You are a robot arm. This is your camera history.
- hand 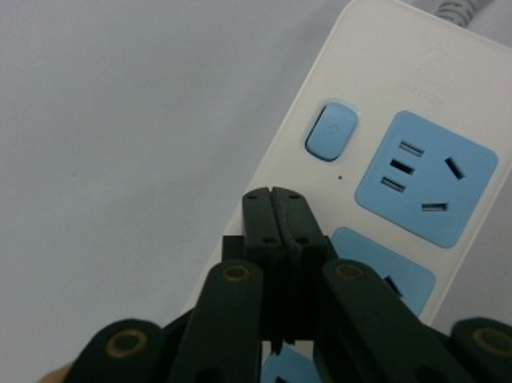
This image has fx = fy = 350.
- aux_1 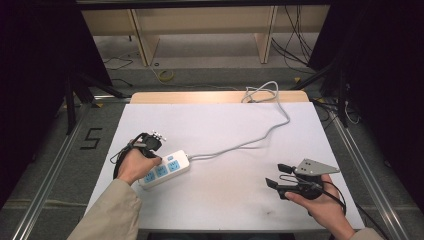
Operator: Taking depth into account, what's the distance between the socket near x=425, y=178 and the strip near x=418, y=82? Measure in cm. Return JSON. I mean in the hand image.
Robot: {"answer_cm": 3.1}
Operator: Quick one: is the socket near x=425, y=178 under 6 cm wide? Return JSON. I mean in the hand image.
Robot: {"answer": true}
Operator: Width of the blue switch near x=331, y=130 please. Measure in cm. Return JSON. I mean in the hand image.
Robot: {"answer_cm": 1.1}
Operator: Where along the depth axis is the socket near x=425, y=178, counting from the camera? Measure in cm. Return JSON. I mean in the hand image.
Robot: {"answer_cm": 10.9}
